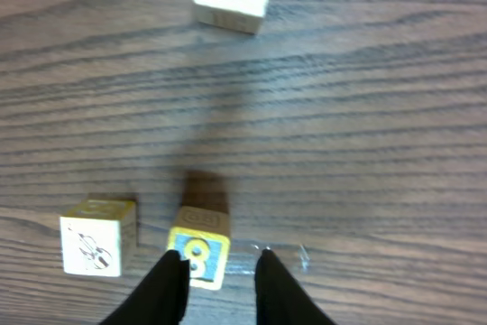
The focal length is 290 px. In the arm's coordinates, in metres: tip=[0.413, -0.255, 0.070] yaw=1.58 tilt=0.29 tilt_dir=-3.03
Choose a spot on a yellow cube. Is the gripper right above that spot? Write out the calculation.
Yellow cube: at (199, 253)
Going straight down, the gripper lands at: (214, 200)
Error right in the picture ≈ -0.006 m
Error up in the picture ≈ -0.018 m
Picture right, in the arm's axes = (cos(yaw), sin(yaw)) = (cos(1.58), sin(1.58)) = (-0.009, 1.000)
Picture up, in the arm's axes = (-sin(yaw), cos(yaw)) = (-1.000, -0.009)
Move = error right · picture right + error up · picture up = -0.006 · (-0.009, 1.000) + (-0.018) · (-1.000, -0.009) = (0.018, -0.006) m
New position = tip + move = (0.413, -0.255) + (0.018, -0.006) = (0.431, -0.261) m
Distance to move = √(0.018² + (-0.006)²) = 0.019 m
Lined up (within 0.02 m)? 0.019 < 0.02, so yes
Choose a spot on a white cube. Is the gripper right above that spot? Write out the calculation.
White cube: at (94, 243)
Going straight down, the gripper lands at: (214, 200)
Error right in the picture ≈ -0.058 m
Error up in the picture ≈ -0.014 m
Picture right, in the arm's axes = (cos(yaw), sin(yaw)) = (cos(1.58), sin(1.58)) = (-0.009, 1.000)
Picture up, in the arm's axes = (-sin(yaw), cos(yaw)) = (-1.000, -0.009)
Move = error right · picture right + error up · picture up = -0.058 · (-0.009, 1.000) + (-0.014) · (-1.000, -0.009) = (0.015, -0.058) m
New position = tip + move = (0.413, -0.255) + (0.015, -0.058) = (0.428, -0.313) m
Distance to move = √(0.015² + (-0.058)²) = 0.060 m
Lined up (within 0.02 m)? 0.060 ≥ 0.02, so no
